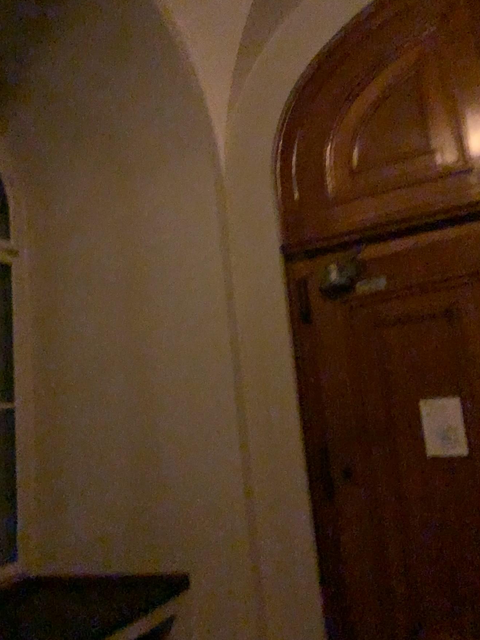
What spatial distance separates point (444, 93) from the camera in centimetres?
340

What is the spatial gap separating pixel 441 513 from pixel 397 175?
191cm

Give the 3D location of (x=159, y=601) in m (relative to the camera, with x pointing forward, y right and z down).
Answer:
(3.14, -0.43, 1.50)

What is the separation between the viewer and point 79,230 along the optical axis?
401 centimetres

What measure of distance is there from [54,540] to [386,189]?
3.03 meters

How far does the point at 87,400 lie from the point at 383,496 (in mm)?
1936

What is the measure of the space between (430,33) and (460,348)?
1912 millimetres

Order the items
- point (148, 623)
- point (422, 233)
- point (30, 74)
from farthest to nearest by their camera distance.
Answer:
1. point (30, 74)
2. point (422, 233)
3. point (148, 623)

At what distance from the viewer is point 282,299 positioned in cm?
368

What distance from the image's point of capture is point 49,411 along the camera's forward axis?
3869 millimetres

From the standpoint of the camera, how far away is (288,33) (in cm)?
380

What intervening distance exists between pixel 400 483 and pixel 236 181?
2135 millimetres

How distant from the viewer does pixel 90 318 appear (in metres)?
3.90

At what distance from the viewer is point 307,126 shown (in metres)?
3.76

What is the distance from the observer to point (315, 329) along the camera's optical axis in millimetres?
3605

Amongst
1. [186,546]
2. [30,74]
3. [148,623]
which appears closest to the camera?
[148,623]

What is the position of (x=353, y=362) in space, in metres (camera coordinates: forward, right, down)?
(3.43, 0.67, 0.25)

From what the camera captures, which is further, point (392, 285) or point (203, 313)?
point (203, 313)

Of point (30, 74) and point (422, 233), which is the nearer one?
point (422, 233)

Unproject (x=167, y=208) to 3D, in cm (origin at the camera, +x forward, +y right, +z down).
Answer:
(383, -48, -74)

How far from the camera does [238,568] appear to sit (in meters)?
3.40

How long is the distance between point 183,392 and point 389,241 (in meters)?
1.54
